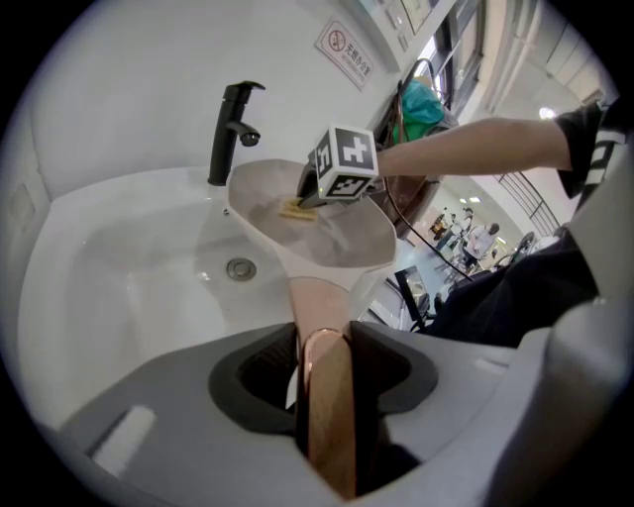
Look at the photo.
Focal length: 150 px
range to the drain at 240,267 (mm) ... 286
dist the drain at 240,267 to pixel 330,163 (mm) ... 255
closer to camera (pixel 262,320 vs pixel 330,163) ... pixel 330,163
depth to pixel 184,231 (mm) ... 217
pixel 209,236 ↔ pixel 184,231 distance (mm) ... 54
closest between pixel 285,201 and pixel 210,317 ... pixel 210,317
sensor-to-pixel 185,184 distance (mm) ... 207
